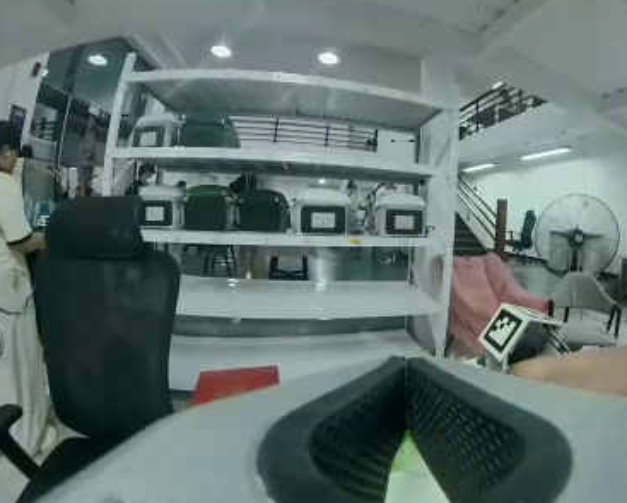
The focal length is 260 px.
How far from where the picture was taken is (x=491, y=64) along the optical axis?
1.655m

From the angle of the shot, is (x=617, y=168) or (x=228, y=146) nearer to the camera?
(x=228, y=146)

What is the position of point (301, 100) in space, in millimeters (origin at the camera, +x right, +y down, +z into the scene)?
(-121, -935, 1516)

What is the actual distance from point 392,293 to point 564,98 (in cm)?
294.3

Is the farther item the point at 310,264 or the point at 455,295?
the point at 310,264

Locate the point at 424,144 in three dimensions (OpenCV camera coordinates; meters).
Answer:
(0.820, -0.841, 1.766)

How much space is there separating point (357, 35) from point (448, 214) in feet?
5.447

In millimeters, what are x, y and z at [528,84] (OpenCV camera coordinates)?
(2035, -1727, 1667)

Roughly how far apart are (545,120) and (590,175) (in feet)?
4.297

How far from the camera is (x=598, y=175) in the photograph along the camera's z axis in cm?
242.4

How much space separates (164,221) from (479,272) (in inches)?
89.05

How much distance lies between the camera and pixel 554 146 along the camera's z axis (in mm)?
3197

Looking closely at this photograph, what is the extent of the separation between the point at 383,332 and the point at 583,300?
64.93 inches

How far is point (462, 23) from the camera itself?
1.494m

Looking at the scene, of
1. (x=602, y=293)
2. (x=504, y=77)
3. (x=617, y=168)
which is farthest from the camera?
(x=617, y=168)

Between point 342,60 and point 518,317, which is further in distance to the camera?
point 342,60

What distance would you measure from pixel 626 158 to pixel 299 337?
522.2 centimetres

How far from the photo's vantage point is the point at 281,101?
5.152 ft

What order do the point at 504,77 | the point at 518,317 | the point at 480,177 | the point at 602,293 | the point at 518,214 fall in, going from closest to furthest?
the point at 518,317 < the point at 602,293 < the point at 504,77 < the point at 518,214 < the point at 480,177

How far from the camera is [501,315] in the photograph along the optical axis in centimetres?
27.5

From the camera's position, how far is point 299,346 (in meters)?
2.000

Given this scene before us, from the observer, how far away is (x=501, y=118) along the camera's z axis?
13.323 feet

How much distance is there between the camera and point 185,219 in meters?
1.508
